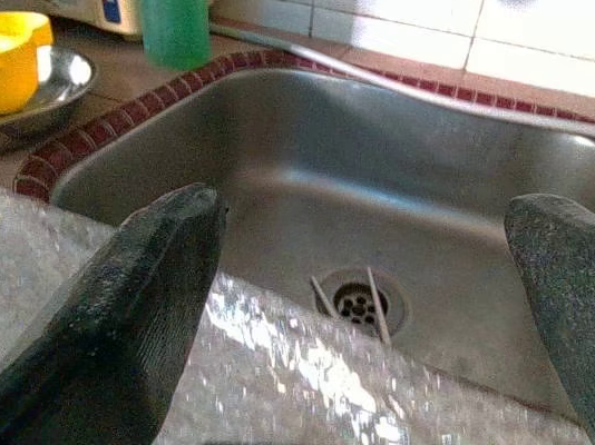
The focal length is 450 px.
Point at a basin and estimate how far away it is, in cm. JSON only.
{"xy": [344, 177], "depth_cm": 51.8}
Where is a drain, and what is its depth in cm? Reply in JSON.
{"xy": [347, 289], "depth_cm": 42.6}
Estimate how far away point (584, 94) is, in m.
0.480
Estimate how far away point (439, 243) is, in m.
0.483
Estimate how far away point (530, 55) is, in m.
0.479
